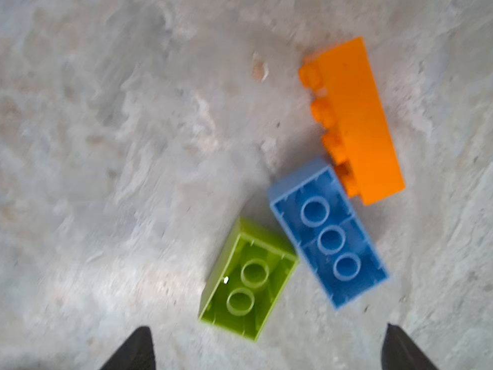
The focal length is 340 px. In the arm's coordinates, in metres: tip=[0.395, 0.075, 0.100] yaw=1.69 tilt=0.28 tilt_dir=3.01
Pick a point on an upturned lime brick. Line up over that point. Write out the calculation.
Upturned lime brick: at (249, 281)
Spot straight below the gripper: (255, 231)
Offset right in the image ≈ -0.003 m
Offset up in the image ≈ -0.024 m
Image right, in the arm's axes = (cos(yaw), sin(yaw)) = (cos(1.69), sin(1.69)) = (-0.119, 0.993)
Image up, in the arm's axes = (-sin(yaw), cos(yaw)) = (-0.993, -0.119)
Move = offset right × image right + offset up × image up = -0.003 × (-0.119, 0.993) + (-0.024) × (-0.993, -0.119) = (0.024, 0.000) m
New position = tip + move = (0.395, 0.075) + (0.024, 0.000) = (0.419, 0.075) m
Distance to move = √(0.024² + 0.000²) = 0.024 m
Lined up already (within 0.02 m)? 0.024 ≥ 0.02, so no
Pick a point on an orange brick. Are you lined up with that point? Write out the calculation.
Orange brick: at (357, 122)
Spot straight below the gripper: (255, 231)
Offset right in the image ≈ 0.042 m
Offset up in the image ≈ 0.050 m
Image right, in the arm's axes = (cos(yaw), sin(yaw)) = (cos(1.69), sin(1.69)) = (-0.119, 0.993)
Image up, in the arm's axes = (-sin(yaw), cos(yaw)) = (-0.993, -0.119)
Move = offset right × image right + offset up × image up = 0.042 × (-0.119, 0.993) + 0.050 × (-0.993, -0.119) = (-0.055, 0.036) m
New position = tip + move = (0.395, 0.075) + (-0.055, 0.036) = (0.340, 0.111) m
Distance to move = √((-0.055)² + 0.036²) = 0.066 m
Lined up (within 0.02 m)? 0.066 ≥ 0.02, so no
